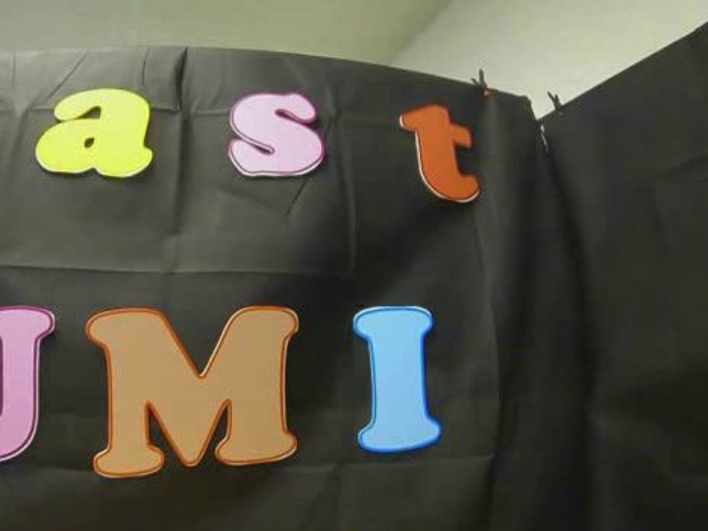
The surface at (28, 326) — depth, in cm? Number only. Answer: 61.9
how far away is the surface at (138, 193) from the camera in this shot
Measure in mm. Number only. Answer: 777
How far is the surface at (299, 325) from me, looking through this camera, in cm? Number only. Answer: 78.6
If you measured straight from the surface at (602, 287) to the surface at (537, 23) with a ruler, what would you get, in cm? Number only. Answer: 98.0
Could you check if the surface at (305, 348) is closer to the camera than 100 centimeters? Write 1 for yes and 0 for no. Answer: 1
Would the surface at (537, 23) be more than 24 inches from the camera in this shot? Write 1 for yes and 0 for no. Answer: 1
